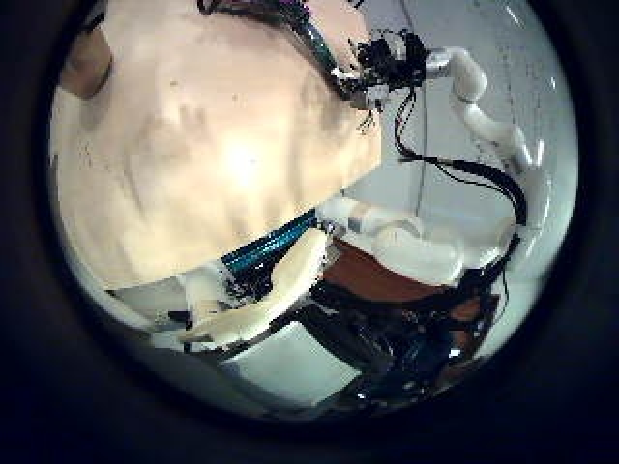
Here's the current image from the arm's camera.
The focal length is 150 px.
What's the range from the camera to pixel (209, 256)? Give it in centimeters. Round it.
I'd say 23 cm.
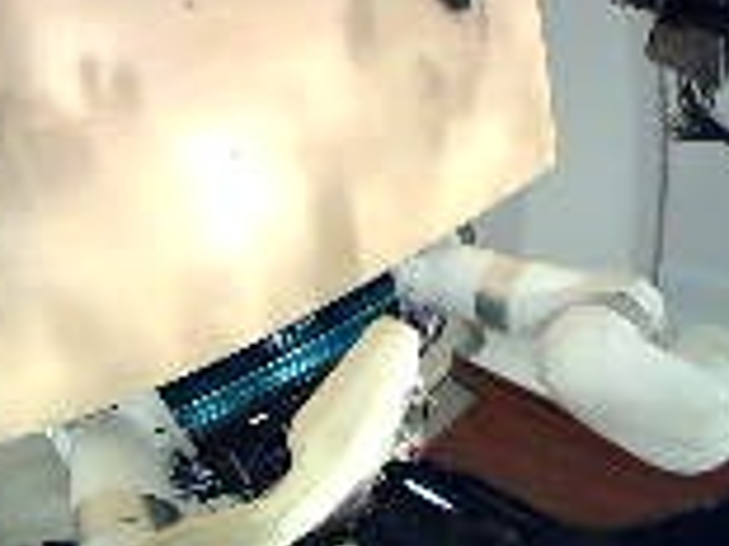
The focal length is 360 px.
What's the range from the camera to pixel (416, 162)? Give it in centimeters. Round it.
I'd say 41 cm.
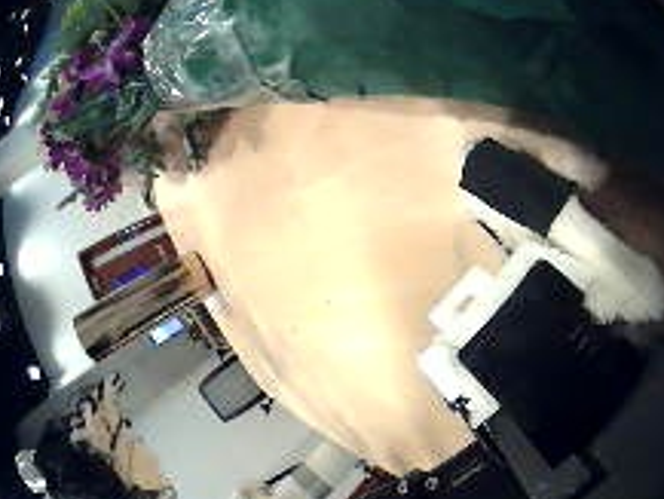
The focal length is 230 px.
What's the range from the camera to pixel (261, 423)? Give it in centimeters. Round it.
I'd say 180 cm.
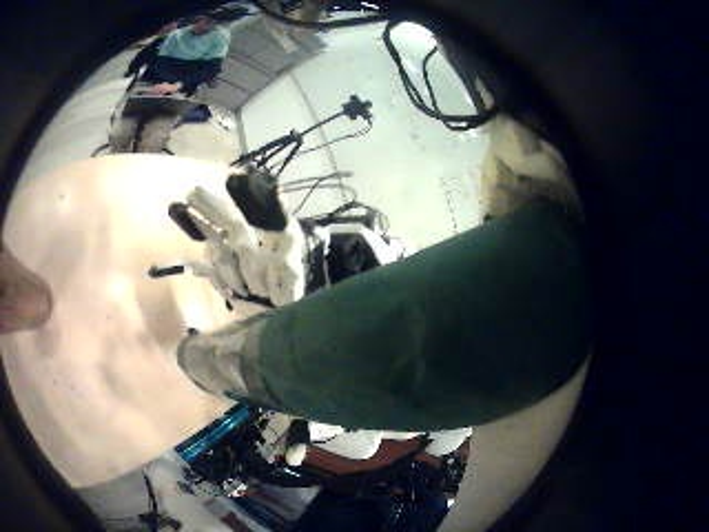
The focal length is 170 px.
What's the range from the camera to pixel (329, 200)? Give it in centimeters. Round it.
I'd say 105 cm.
